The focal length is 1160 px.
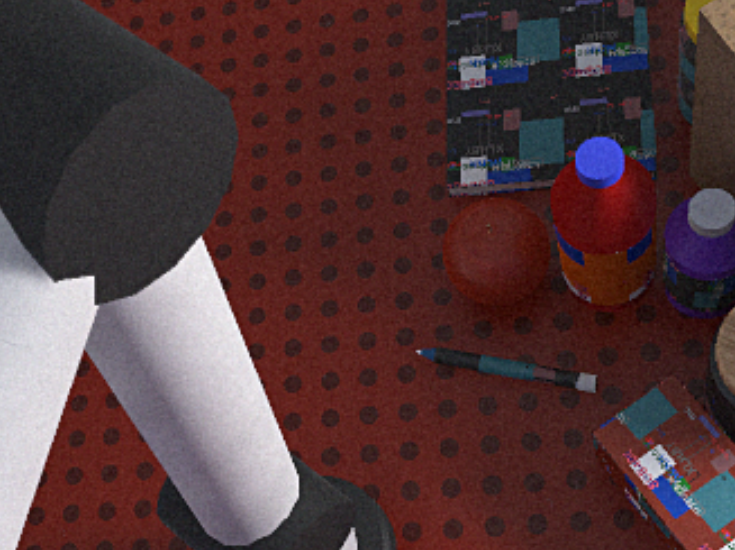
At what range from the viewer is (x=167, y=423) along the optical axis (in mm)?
525

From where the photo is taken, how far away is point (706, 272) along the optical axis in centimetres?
79.3

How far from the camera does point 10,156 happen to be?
13.80 inches

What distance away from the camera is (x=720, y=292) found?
827 mm

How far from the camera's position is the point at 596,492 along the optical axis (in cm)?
84.1

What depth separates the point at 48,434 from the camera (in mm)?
377

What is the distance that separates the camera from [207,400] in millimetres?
518

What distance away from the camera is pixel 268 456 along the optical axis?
0.605 metres
